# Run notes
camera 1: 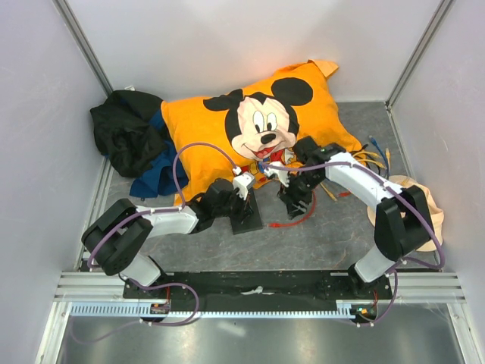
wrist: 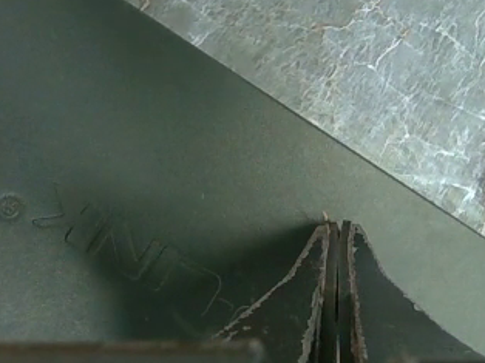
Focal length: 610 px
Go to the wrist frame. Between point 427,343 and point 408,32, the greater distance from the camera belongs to point 408,32.
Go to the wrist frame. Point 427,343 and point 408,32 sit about 5.1 inches from each other.
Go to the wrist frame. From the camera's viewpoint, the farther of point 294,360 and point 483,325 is point 483,325.
